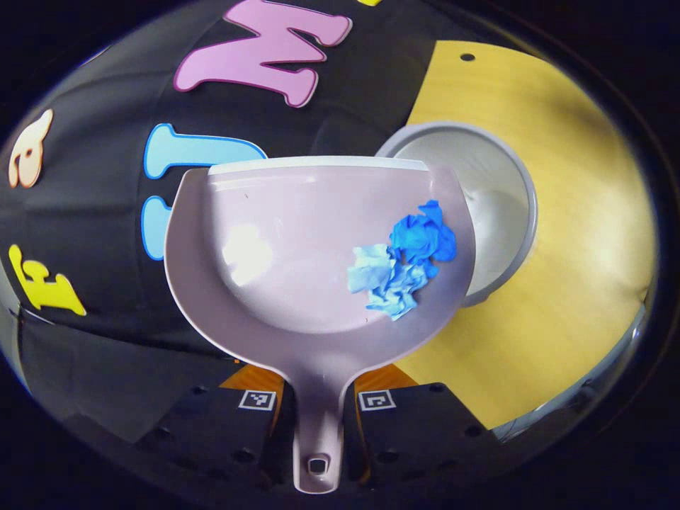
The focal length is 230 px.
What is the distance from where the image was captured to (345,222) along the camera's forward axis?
5.68 inches

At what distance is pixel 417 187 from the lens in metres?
0.150

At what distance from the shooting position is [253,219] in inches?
5.50

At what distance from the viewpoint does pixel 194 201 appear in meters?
0.130

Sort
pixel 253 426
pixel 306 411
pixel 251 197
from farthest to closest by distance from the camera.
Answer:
pixel 251 197, pixel 306 411, pixel 253 426

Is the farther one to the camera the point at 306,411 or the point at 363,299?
the point at 363,299

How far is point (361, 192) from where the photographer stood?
0.145 meters

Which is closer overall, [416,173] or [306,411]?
[306,411]

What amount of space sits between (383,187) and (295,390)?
14.8cm

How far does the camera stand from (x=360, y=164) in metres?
0.144

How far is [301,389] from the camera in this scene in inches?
3.57

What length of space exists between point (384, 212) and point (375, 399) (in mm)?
123

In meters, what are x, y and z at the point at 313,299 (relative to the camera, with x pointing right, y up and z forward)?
(-0.017, -0.032, 0.140)

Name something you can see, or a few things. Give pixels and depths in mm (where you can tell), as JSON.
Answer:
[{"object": "dark blue paper ball", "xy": [423, 237]}, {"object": "open white garbage bin", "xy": [494, 212]}, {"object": "pale lilac dustpan", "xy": [289, 248], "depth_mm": 142}]

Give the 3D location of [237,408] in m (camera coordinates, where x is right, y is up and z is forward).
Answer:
(-0.036, -0.064, 0.058)

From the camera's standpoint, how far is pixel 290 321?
137 millimetres

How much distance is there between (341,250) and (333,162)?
68 millimetres

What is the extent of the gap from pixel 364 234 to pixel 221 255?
0.319 ft
